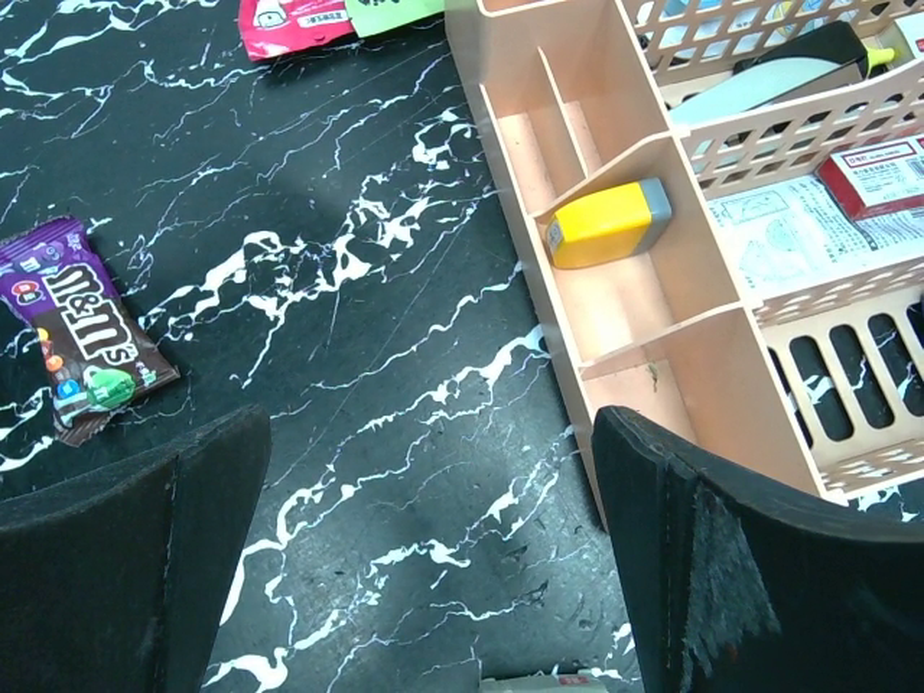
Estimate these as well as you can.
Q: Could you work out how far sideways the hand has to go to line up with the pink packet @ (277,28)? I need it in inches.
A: 3.9 to the left
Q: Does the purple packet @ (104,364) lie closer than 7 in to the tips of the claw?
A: No.
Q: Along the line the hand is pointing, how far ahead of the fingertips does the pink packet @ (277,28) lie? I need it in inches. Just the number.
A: 11.4
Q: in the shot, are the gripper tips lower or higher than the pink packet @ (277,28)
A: Lower.
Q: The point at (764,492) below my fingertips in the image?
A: Yes.
